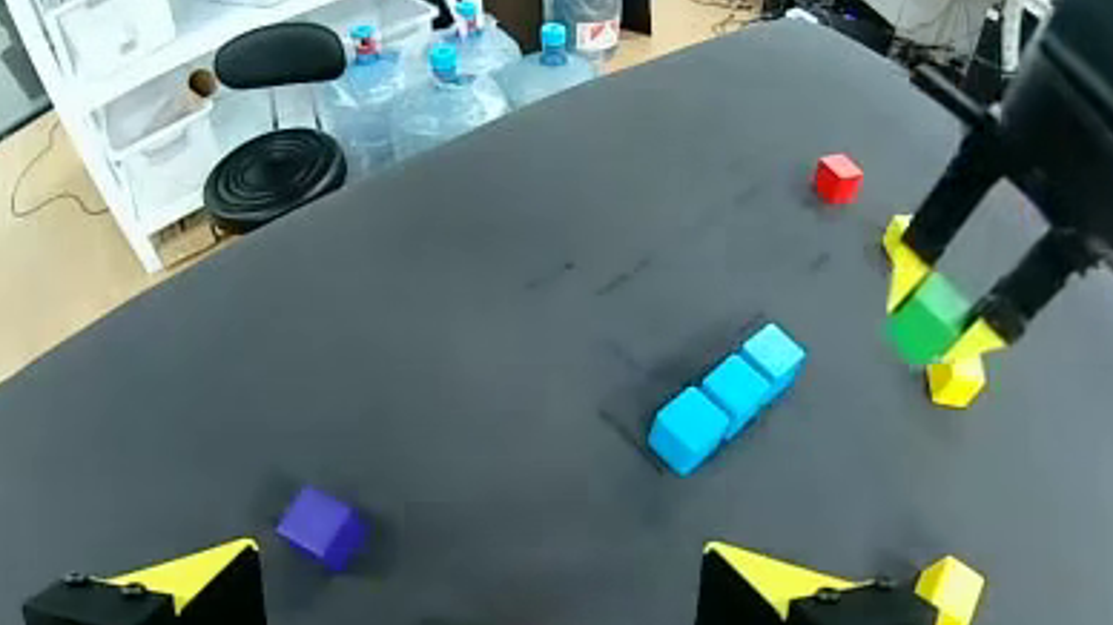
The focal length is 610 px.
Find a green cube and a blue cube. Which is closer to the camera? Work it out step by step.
Green cube: at (925, 325), depth ≈ 22.0 cm
Blue cube: at (689, 431), depth ≈ 29.5 cm
Compare the depths: 22.0 < 29.5
Closer to the camera: green cube
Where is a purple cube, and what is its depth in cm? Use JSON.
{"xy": [319, 526], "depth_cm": 27.8}
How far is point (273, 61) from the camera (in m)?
1.098
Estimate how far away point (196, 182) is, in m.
1.420
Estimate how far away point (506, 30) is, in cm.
181.0
